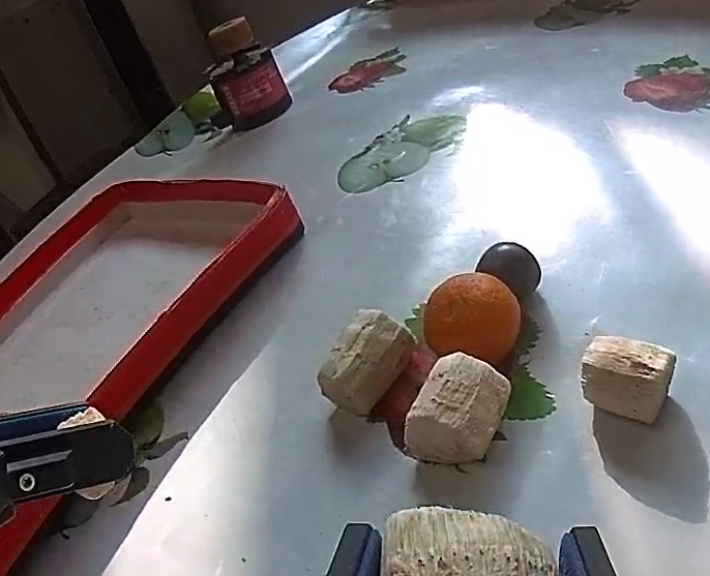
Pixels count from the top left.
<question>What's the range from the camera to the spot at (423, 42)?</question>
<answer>0.556 m.</answer>
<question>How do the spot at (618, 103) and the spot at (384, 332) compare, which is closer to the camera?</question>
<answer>The spot at (384, 332).</answer>
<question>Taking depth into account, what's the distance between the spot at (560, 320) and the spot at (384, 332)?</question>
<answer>0.069 m.</answer>
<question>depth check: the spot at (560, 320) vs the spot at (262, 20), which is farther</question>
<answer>The spot at (262, 20).</answer>
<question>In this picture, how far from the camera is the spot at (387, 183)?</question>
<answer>0.369 m.</answer>
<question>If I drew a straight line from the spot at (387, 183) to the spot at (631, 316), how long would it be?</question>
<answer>0.182 m.</answer>
